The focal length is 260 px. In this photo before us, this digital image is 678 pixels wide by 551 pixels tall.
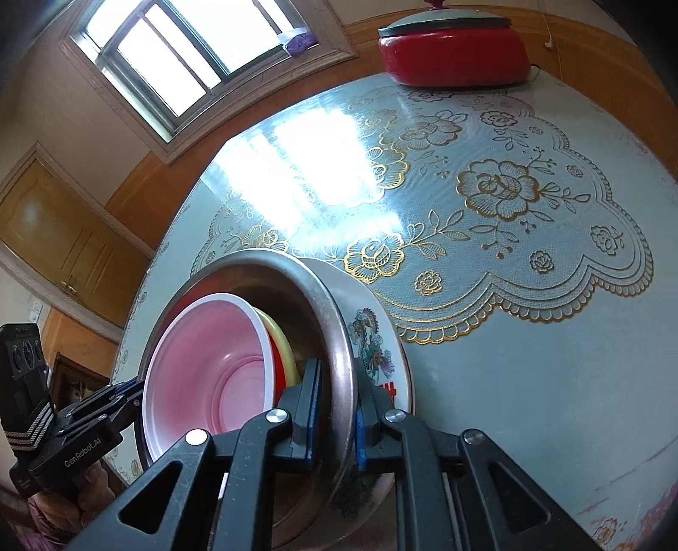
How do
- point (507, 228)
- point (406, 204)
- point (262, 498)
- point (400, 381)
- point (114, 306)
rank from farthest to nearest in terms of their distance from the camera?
point (114, 306) → point (406, 204) → point (507, 228) → point (400, 381) → point (262, 498)

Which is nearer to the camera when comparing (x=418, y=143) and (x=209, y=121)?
(x=418, y=143)

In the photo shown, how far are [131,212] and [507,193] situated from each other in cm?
262.3

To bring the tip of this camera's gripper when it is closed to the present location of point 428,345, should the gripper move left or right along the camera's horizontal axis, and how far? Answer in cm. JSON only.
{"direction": "right", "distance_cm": 6.2}

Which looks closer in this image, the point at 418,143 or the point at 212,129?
the point at 418,143

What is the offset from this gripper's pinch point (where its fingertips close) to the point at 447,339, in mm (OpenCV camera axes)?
(74, -8, 30)

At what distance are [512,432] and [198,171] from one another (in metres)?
1.95

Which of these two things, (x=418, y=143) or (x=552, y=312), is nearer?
(x=552, y=312)

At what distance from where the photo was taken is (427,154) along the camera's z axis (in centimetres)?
25.9

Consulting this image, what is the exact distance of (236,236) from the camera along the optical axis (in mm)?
341

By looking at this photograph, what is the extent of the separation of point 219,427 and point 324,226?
8.35 inches

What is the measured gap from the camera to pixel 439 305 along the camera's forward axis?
0.17 meters

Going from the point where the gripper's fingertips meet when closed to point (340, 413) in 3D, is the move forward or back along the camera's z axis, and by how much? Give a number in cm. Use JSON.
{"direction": "back", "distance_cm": 4.3}

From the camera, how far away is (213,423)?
0.490ft

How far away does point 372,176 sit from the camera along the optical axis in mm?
277

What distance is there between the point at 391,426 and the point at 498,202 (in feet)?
0.70

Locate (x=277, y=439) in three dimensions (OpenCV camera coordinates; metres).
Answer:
(-0.017, 0.044, 0.071)

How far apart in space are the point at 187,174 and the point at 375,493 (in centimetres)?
198.8

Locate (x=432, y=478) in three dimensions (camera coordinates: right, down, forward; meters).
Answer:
(0.024, 0.045, 0.049)

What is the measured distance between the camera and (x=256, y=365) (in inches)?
6.04

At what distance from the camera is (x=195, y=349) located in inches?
6.12

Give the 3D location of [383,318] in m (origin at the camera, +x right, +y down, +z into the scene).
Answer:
(0.025, 0.011, 0.127)

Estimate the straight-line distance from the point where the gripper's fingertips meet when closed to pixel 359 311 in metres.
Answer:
0.03

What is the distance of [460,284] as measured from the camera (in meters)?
0.17

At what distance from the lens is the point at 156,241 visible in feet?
6.92

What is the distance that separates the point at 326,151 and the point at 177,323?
33.1 cm

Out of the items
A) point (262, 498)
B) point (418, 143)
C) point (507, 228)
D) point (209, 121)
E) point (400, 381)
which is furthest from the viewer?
point (209, 121)
